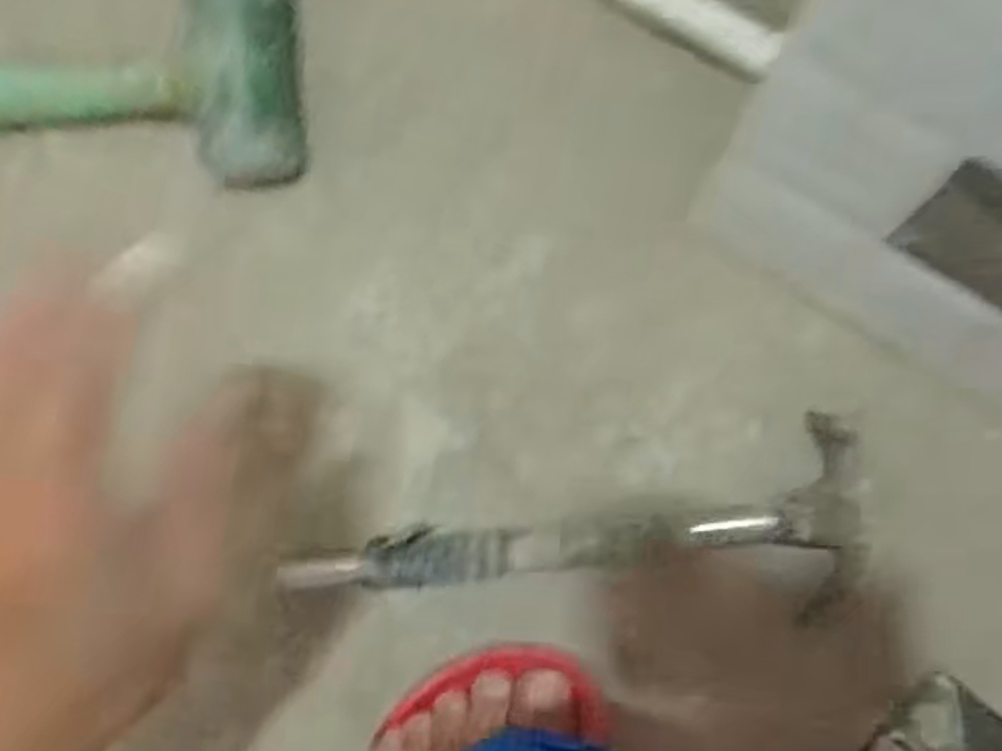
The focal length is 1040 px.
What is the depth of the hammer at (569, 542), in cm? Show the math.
Edges: (285, 587), (849, 427)
True size across the view ≈ 27.4 cm
Size in pixels = √((849 - 285)² + (587 - 427)²) = 586 px
Depth = focal length · true size / size in pixels = 1040 · 27.4 / 586 = 48.6 cm
